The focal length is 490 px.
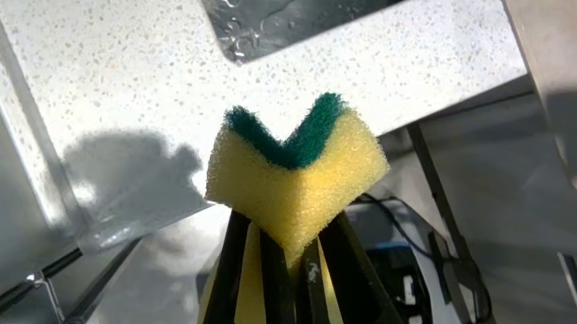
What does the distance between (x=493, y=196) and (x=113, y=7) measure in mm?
936

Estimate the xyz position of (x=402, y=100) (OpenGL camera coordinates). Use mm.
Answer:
(98, 52, -445)

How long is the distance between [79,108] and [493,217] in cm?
98.5

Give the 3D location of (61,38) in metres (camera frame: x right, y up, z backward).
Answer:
(-0.180, 0.098, -0.387)

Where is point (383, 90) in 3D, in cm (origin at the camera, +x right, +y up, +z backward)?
(8.1, 6.0, -44.1)

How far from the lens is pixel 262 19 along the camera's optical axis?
0.650 metres

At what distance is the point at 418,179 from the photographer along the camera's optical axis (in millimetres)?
1372

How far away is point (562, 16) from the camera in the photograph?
0.481 meters

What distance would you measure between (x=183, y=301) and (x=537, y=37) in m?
0.996

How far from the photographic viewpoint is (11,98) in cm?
34.6

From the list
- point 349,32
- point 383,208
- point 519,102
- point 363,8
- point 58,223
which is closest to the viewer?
point 58,223

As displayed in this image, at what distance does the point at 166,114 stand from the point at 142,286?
908 millimetres

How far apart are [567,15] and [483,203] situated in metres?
0.726

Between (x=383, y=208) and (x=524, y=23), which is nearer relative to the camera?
(x=524, y=23)

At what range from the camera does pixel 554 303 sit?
3.404ft

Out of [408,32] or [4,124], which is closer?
[4,124]

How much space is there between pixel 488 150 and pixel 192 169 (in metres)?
0.814

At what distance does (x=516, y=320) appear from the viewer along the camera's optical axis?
119.9 centimetres

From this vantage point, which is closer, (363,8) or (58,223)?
(58,223)

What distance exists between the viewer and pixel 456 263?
1184 millimetres

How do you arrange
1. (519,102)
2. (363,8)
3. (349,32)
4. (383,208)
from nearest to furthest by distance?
(349,32) < (363,8) < (519,102) < (383,208)

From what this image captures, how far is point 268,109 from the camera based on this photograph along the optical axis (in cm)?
41.9

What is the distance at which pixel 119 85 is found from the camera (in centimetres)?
39.4
